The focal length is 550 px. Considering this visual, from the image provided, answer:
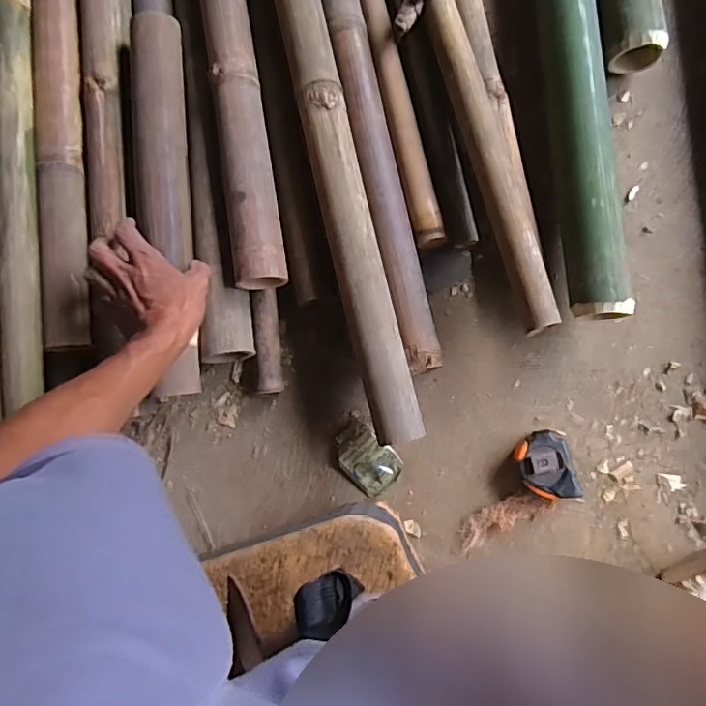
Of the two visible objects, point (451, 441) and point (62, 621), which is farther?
point (451, 441)

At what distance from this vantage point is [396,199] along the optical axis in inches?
22.38

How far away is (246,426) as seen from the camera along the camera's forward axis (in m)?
0.627

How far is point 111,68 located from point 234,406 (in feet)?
1.245

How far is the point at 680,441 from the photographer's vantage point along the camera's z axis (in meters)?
0.557

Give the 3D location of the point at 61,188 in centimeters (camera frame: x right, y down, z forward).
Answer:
(-29.1, -16.7, 55.8)

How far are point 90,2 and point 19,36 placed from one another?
78 millimetres

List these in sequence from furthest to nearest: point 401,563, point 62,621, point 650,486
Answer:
point 650,486 > point 401,563 > point 62,621

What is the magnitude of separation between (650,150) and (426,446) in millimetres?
415

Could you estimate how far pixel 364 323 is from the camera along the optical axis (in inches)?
20.88

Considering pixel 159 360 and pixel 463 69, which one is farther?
pixel 463 69

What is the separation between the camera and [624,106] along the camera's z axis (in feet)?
1.906

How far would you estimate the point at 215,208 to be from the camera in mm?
570

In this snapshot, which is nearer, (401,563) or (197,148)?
(401,563)

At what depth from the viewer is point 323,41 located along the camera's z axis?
1.803 ft

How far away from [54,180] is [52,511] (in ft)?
1.484

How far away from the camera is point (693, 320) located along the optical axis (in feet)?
1.824

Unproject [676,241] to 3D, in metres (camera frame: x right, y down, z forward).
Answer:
(0.354, -0.122, 0.563)

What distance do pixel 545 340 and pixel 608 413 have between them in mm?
101

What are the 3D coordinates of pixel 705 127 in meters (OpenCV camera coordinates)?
(0.398, -0.254, 0.569)

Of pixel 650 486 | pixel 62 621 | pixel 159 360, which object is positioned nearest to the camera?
pixel 62 621

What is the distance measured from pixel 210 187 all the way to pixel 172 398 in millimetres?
239

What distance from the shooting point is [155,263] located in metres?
0.490
